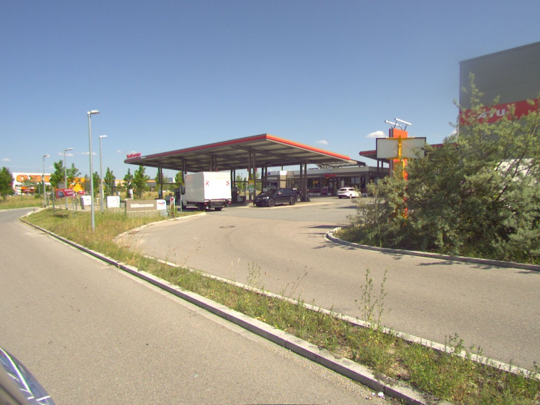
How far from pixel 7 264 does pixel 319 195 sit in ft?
163

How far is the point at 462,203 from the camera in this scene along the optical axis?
27.5 feet

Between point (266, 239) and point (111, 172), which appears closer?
point (266, 239)

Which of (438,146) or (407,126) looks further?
(407,126)

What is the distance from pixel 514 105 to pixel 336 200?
124 ft

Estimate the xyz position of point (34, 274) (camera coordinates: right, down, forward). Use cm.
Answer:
(-517, 155, 763)

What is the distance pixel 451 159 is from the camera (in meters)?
8.47

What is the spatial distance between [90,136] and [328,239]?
1053 centimetres

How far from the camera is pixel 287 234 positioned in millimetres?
13242

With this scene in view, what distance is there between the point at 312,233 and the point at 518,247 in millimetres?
6922

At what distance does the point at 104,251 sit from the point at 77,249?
97.8 inches

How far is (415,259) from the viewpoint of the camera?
23.3 feet

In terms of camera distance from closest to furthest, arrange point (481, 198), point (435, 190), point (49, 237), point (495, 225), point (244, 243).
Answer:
point (495, 225) → point (481, 198) → point (435, 190) → point (244, 243) → point (49, 237)

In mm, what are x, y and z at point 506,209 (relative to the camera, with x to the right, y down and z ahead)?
(5094, 152, 7068)

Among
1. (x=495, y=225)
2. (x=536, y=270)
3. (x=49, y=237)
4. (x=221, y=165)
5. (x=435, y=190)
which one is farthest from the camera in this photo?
(x=221, y=165)

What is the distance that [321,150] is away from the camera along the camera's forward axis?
33.9 meters

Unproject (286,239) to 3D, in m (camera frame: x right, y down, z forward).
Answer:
(0.58, 1.24, 11.82)

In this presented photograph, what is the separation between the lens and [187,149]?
38.2m

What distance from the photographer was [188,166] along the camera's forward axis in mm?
52560

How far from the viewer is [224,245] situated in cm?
1116

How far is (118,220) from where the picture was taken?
17498 millimetres

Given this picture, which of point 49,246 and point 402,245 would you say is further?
point 49,246

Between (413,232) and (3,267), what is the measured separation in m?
10.2
